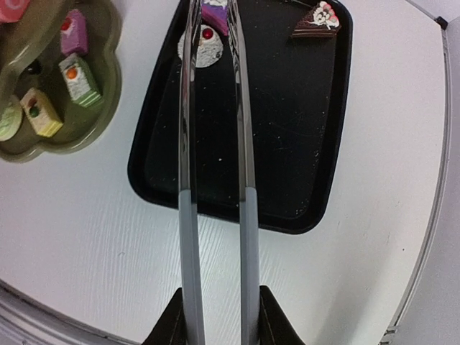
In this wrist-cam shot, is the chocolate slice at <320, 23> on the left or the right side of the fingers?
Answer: right
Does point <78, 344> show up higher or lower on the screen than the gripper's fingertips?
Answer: Lower
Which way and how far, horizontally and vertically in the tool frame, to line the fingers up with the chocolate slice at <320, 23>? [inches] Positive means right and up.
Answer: [+5.1, +5.7]
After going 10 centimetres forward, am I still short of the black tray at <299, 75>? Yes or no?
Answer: Yes
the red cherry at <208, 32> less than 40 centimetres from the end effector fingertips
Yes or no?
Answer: Yes
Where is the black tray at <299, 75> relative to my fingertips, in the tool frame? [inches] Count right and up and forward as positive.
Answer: [+4.0, +2.8, +10.5]
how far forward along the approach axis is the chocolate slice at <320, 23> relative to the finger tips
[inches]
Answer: 10.4
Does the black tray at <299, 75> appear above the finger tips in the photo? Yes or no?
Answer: Yes
